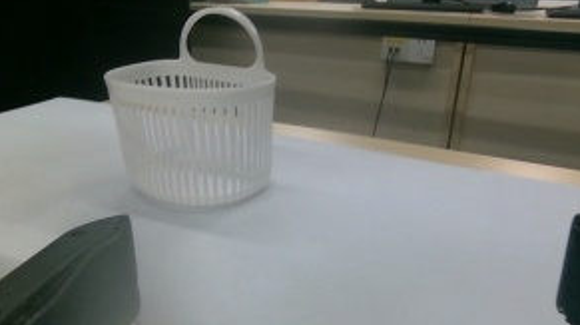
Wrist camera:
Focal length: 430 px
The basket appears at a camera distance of 29.8 centimetres.
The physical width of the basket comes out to 12.5 centimetres.
